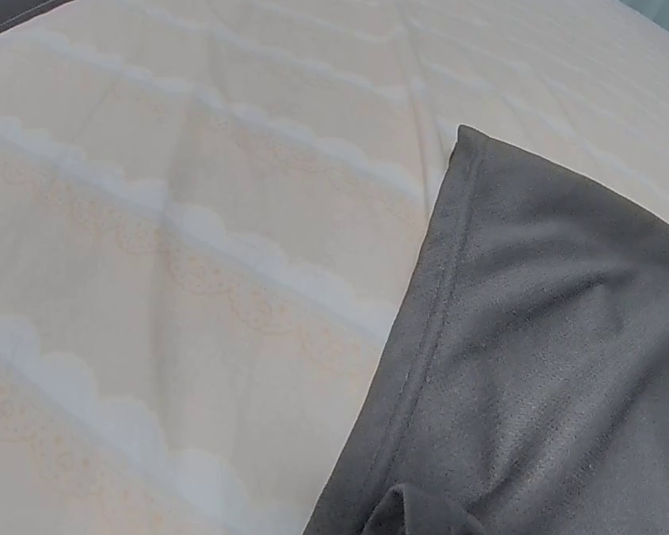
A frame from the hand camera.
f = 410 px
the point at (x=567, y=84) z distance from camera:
32.7 cm
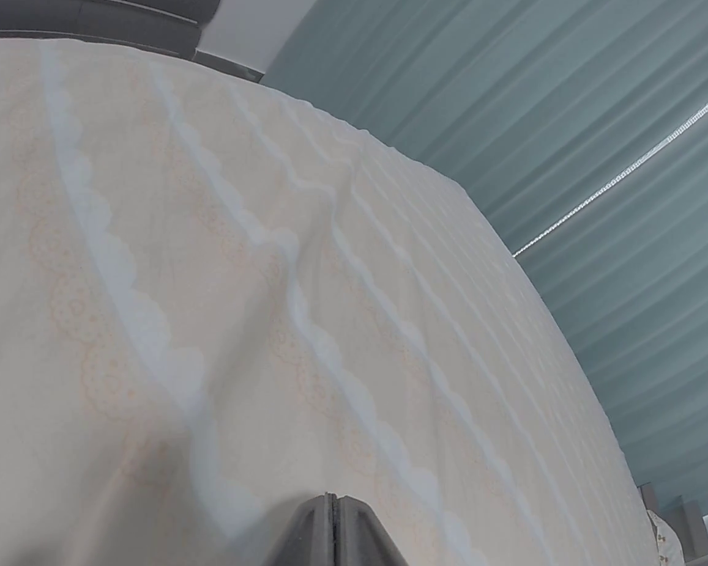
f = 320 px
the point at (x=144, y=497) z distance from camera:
6.0 cm
